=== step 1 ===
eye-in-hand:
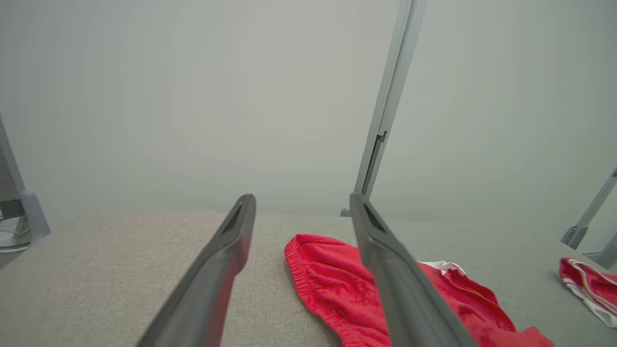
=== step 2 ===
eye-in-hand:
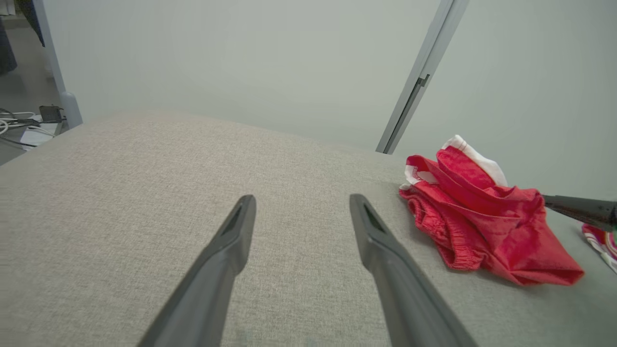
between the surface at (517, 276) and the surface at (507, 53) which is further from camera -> The more distant is the surface at (507, 53).
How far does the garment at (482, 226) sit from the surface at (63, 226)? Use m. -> Roughly 0.383 meters.
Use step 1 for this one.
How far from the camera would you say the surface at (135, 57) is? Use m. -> I'd say 0.528 meters.
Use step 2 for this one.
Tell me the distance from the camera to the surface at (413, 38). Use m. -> Depth: 0.595 meters.
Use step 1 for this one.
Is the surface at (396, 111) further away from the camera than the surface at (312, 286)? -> yep
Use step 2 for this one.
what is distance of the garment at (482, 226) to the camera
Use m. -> 0.229 meters or so.
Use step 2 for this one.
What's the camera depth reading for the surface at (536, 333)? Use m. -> Estimated at 0.205 meters.
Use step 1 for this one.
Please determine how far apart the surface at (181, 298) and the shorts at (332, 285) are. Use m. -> Somewhere around 0.251 meters.
